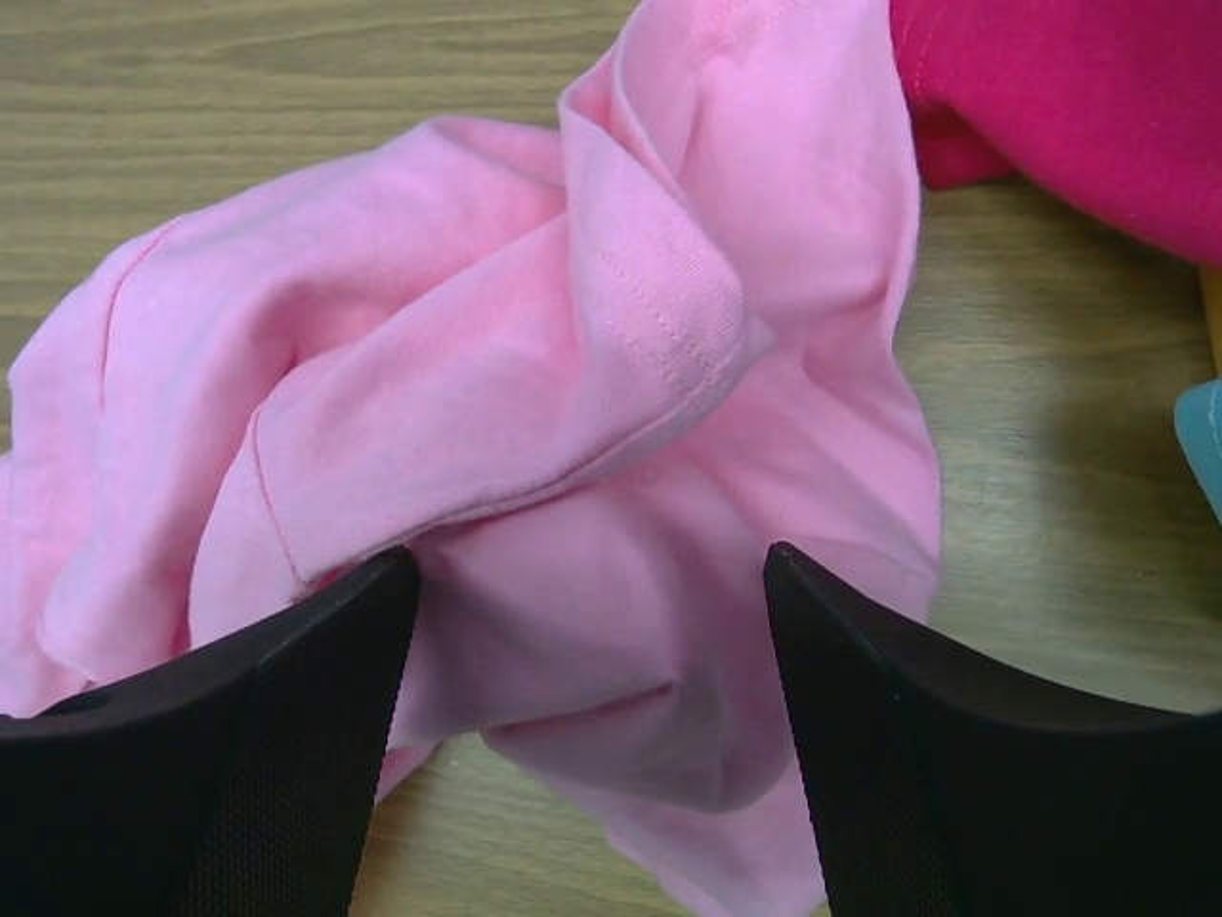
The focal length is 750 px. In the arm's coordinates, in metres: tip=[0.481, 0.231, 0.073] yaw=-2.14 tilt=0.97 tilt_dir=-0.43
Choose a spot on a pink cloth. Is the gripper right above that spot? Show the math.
Pink cloth: pixel (319, 362)
Where the gripper would land: (585, 561)
Gap right in the picture ≈ -0.054 m
Gap up in the picture ≈ 0.042 m
Picture right, in the arm's axes = (cos(yaw), sin(yaw)) = (cos(-2.14), sin(-2.14)) = (-0.539, -0.842)
Picture up, in the arm's axes = (-sin(yaw), cos(yaw)) = (0.842, -0.539)
Move = gap right · picture right + gap up · picture up = -0.054 · (-0.539, -0.842) + 0.042 · (0.842, -0.539) = (0.064, 0.023) m
New position = tip + move = (0.481, 0.231) + (0.064, 0.023) = (0.545, 0.254) m
Length of the move = √(0.064² + 0.023²) = 0.068 m
Lined up (within 0.02 m)? 0.068 ≥ 0.02, so no
